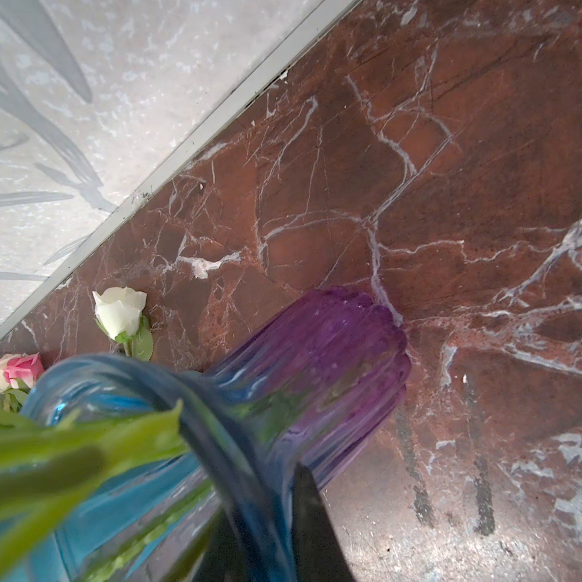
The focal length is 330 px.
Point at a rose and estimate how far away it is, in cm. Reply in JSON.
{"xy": [120, 304], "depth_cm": 36.0}
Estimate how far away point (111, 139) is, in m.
0.341
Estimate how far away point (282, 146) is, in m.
0.297
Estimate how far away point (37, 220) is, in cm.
41.0
